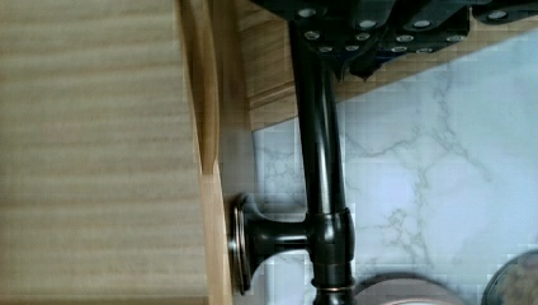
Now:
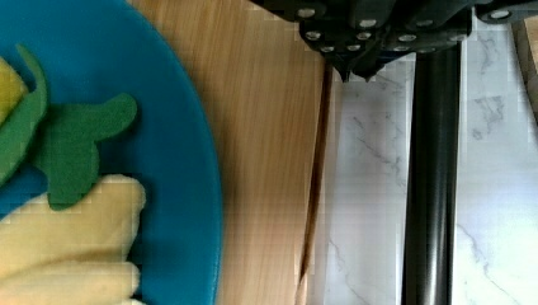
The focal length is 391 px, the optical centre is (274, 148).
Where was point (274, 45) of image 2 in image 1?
out of view
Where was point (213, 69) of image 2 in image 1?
out of view
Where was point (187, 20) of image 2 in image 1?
out of view
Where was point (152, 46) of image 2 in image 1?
out of view
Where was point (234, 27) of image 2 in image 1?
out of view
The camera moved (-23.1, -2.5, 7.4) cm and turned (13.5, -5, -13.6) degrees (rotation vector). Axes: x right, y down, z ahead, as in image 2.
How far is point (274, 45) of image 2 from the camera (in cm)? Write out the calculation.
Match in image 1: out of view, so can't triangulate
Depth by eye ≈ 17.7 cm
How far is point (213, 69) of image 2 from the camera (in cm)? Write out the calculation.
Match in image 1: out of view, so can't triangulate
Depth by eye ≈ 18.1 cm
